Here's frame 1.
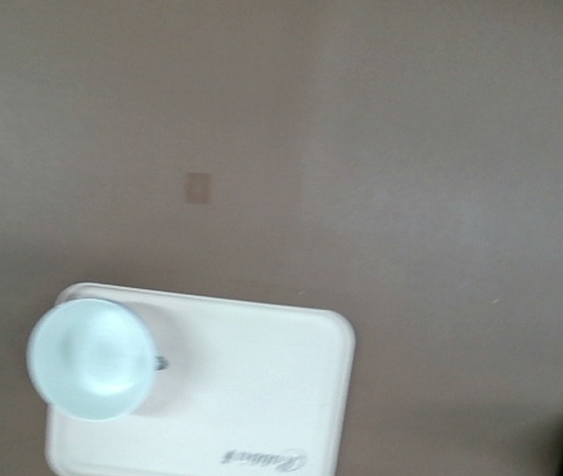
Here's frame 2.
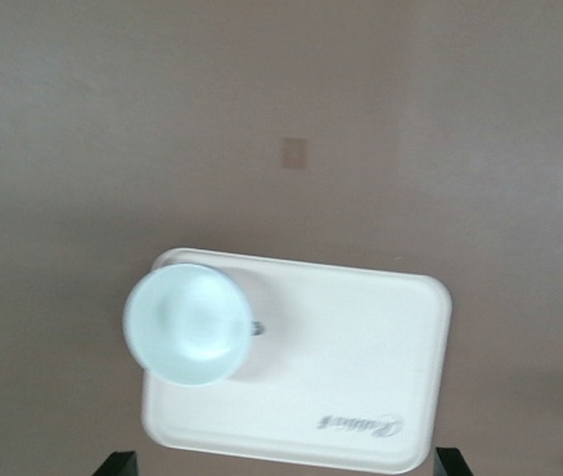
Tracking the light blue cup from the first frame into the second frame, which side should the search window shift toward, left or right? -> right
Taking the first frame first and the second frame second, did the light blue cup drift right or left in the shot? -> right
